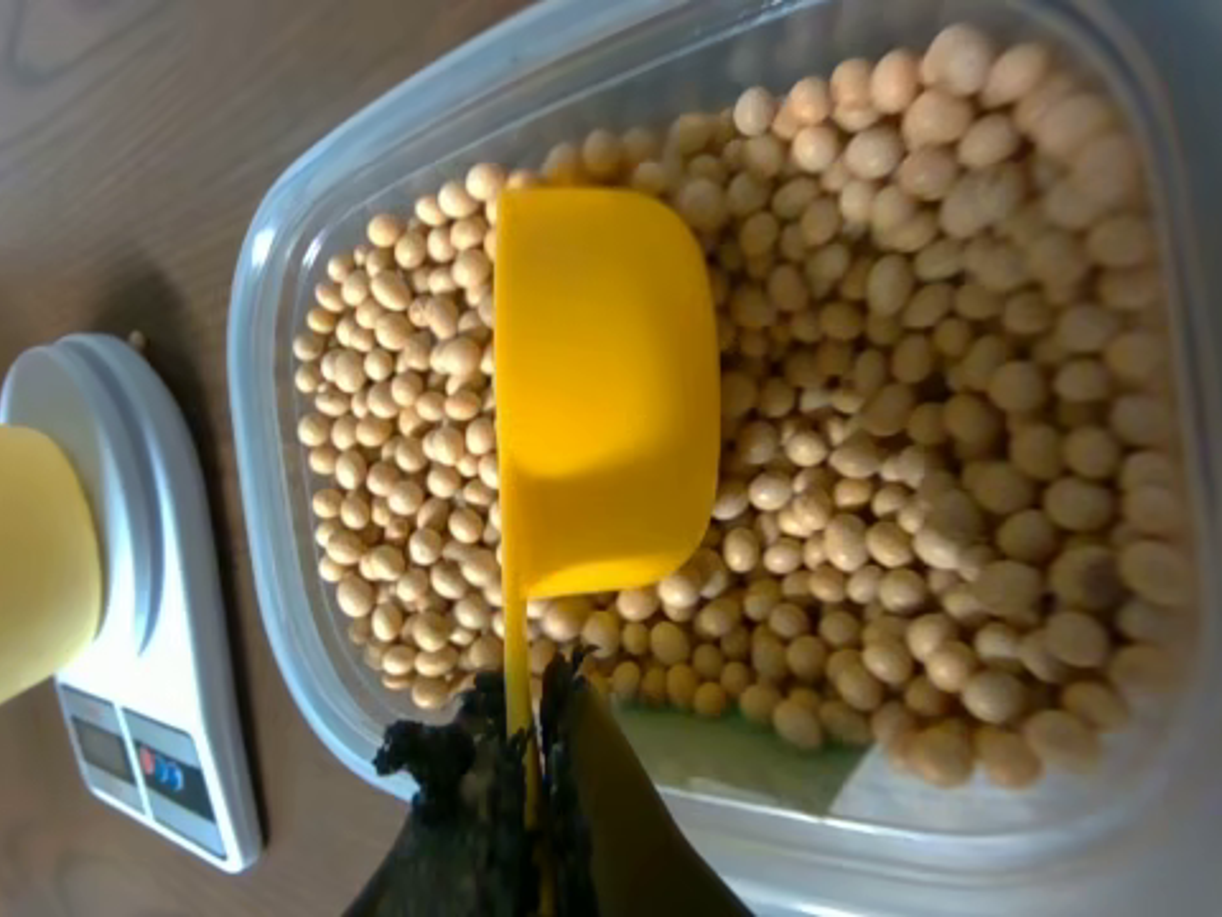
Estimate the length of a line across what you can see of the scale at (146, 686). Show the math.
Real span ≈ 22.1 cm
Opposite edges: (75, 334), (185, 848)
Apparent span = √((185 - 75)² + (848 - 334)²) = 526 px
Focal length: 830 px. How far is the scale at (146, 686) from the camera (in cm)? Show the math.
Distance from the camera = focal length × real span / apparent span = 830 × 22.1 / 526 = 34.9 cm
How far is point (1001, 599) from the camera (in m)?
0.100
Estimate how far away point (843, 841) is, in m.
0.102
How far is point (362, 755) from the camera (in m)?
0.153
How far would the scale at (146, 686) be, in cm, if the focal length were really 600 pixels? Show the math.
Distance from the camera = focal length × real span / apparent span = 600 × 22.1 / 526 = 25.2 cm
